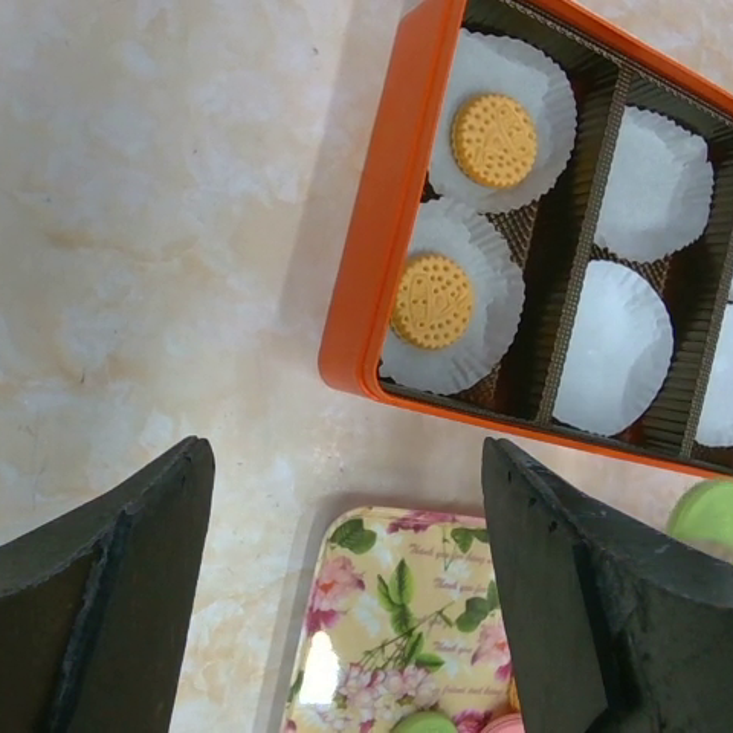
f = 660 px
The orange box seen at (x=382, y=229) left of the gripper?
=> No.
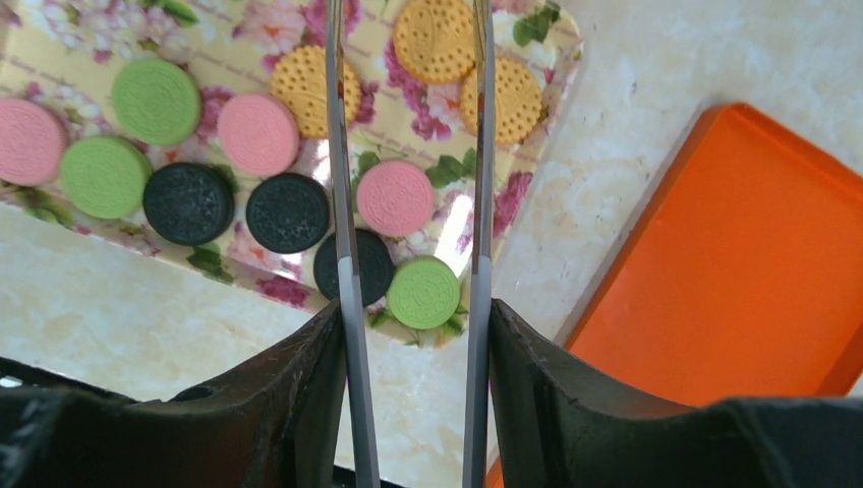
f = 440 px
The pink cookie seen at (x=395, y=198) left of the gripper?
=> Yes.
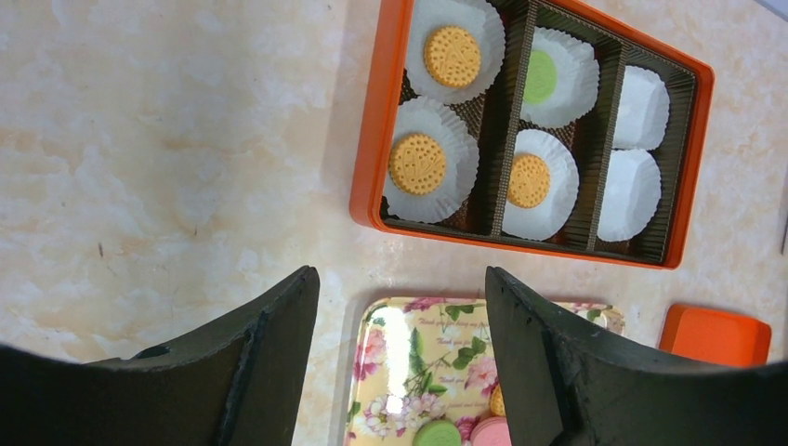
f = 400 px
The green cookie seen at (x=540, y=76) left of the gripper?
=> No.
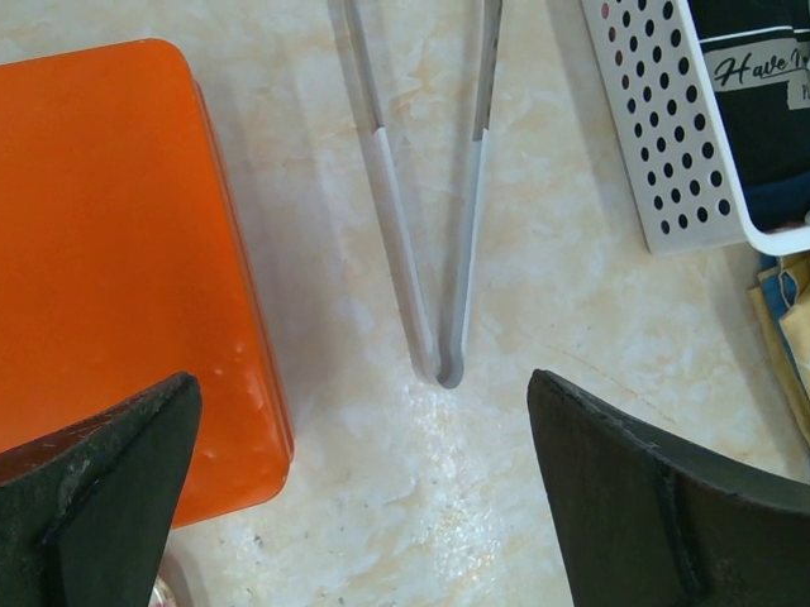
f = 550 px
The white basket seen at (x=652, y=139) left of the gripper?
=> No.
